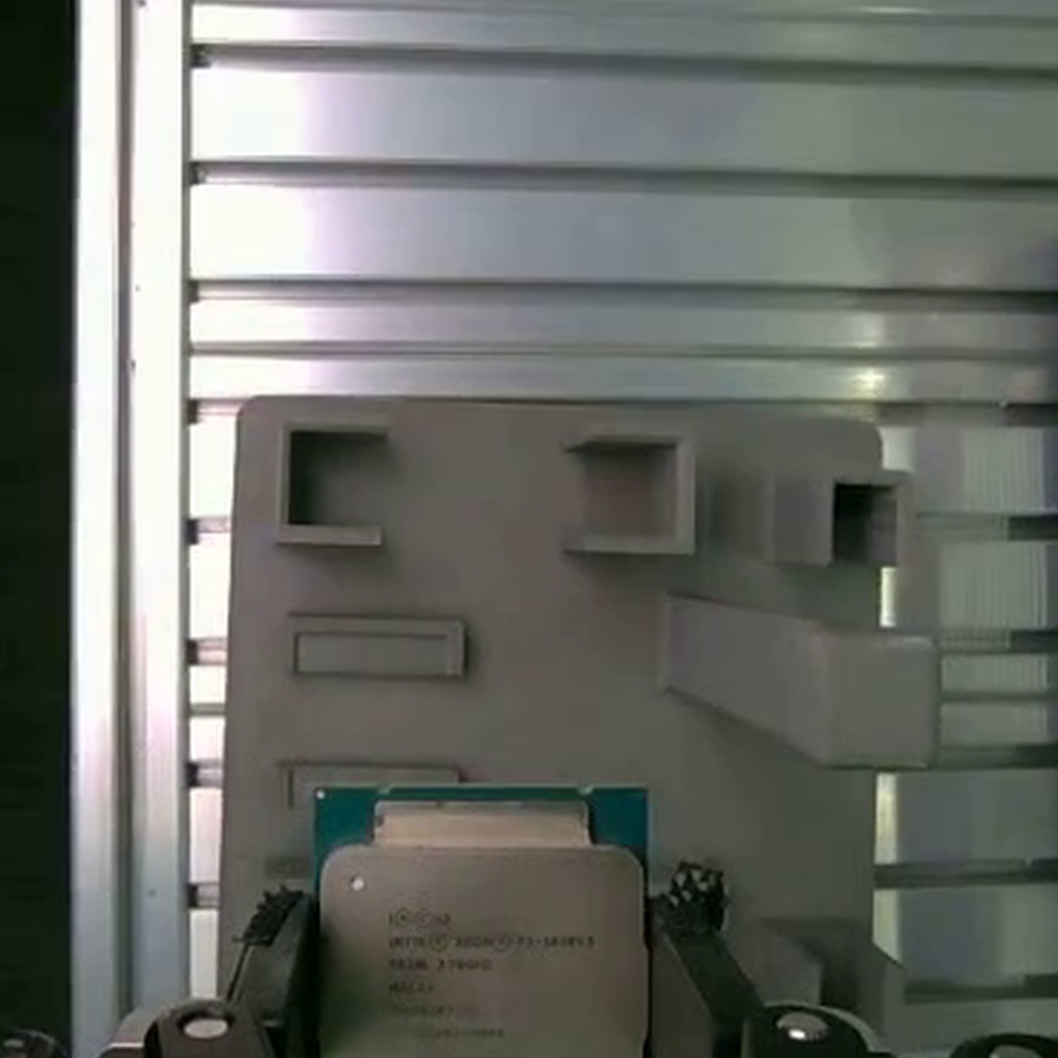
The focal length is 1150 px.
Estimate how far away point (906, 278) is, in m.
0.396
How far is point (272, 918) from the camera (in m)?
0.146
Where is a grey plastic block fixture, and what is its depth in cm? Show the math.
Location: (846, 693)
Edges: (790, 744), (810, 622)
Size in pixels = √((810 - 790)² + (744 - 622)²) = 124 px
True size ≈ 2.8 cm
Distance = focal length × true size / size in pixels = 1150 × 2.8 / 124 = 26.0 cm
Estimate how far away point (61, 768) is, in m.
1.174
